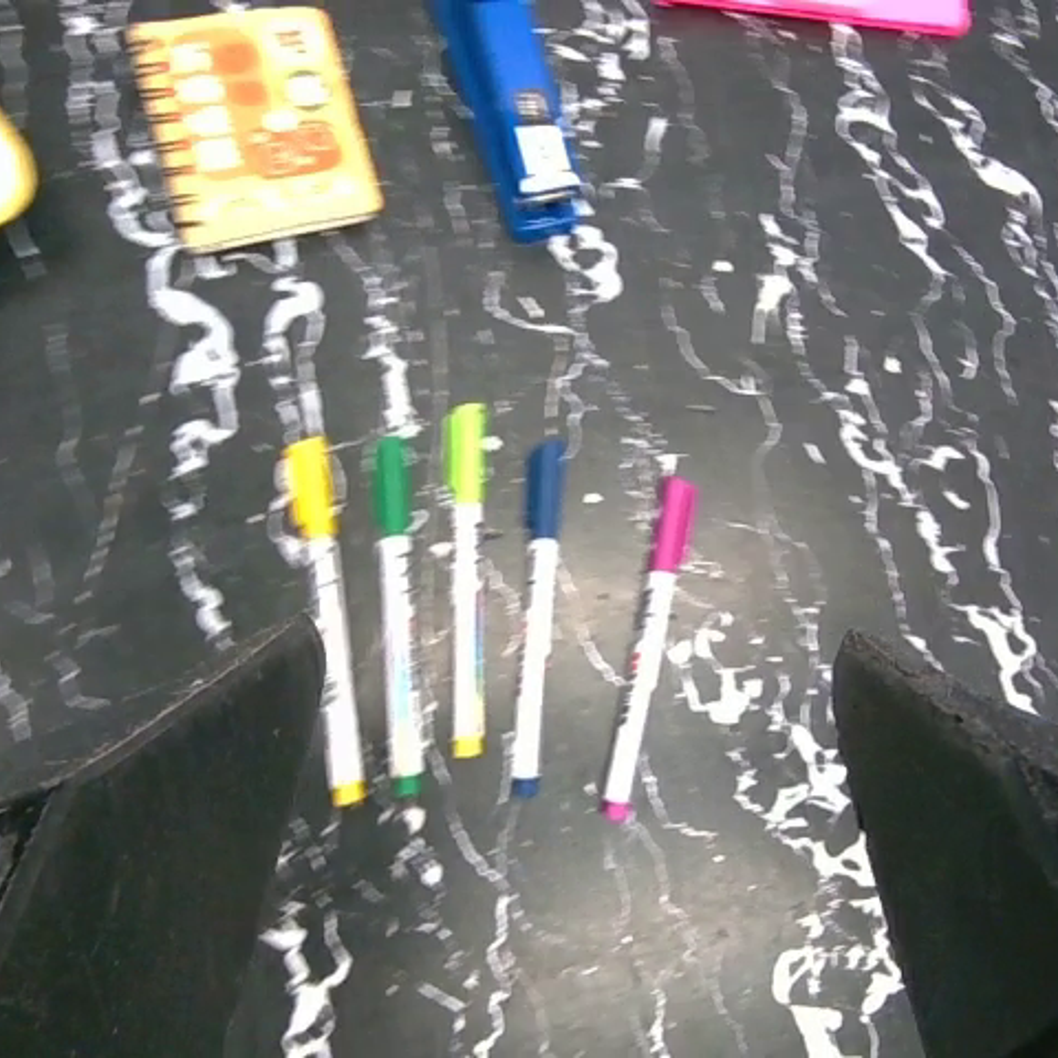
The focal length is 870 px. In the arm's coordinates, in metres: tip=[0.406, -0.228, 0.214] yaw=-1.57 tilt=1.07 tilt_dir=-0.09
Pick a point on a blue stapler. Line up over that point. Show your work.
Blue stapler: at (501, 76)
Going straight down, the gripper lands at: (498, 679)
Gap right in the picture ≈ -0.008 m
Gap up in the picture ≈ 0.240 m
Picture right, in the arm's axes = (cos(yaw), sin(yaw)) = (cos(-1.57), sin(-1.57)) = (0.001, -1.000)
Picture up, in the arm's axes = (-sin(yaw), cos(yaw)) = (1.000, 0.001)
Move = gap right × picture right + gap up × picture up = -0.008 × (0.001, -1.000) + 0.240 × (1.000, 0.001) = (0.240, 0.008) m
New position = tip + move = (0.406, -0.228) + (0.240, 0.008) = (0.646, -0.220) m
Length of the move = √(0.240² + 0.008²) = 0.240 m
Lined up to begin with (within 0.02 m)? 0.240 ≥ 0.02, so no
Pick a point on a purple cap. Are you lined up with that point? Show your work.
Purple cap: at (677, 494)
Going straight down, the gripper lands at: (498, 679)
Gap right in the picture ≈ 0.072 m
Gap up in the picture ≈ 0.077 m
Picture right, in the arm's axes = (cos(yaw), sin(yaw)) = (cos(-1.57), sin(-1.57)) = (0.001, -1.000)
Picture up, in the arm's axes = (-sin(yaw), cos(yaw)) = (1.000, 0.001)
Move = gap right × picture right + gap up × picture up = 0.072 × (0.001, -1.000) + 0.077 × (1.000, 0.001) = (0.077, -0.072) m
New position = tip + move = (0.406, -0.228) + (0.077, -0.072) = (0.483, -0.300) m
Length of the move = √(0.077² + (-0.072)²) = 0.105 m
Lined up (within 0.02 m)? 0.105 ≥ 0.02, so no
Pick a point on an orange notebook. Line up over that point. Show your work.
Orange notebook: at (247, 93)
Going straight down, the gripper lands at: (498, 679)
Gap right in the picture ≈ -0.114 m
Gap up in the picture ≈ 0.245 m
Picture right, in the arm's axes = (cos(yaw), sin(yaw)) = (cos(-1.57), sin(-1.57)) = (0.001, -1.000)
Picture up, in the arm's axes = (-sin(yaw), cos(yaw)) = (1.000, 0.001)
Move = gap right × picture right + gap up × picture up = -0.114 × (0.001, -1.000) + 0.245 × (1.000, 0.001) = (0.245, 0.114) m
New position = tip + move = (0.406, -0.228) + (0.245, 0.114) = (0.651, -0.114) m
Length of the move = √(0.245² + 0.114²) = 0.270 m
Lined up to begin with (within 0.02 m)? 0.270 ≥ 0.02, so no
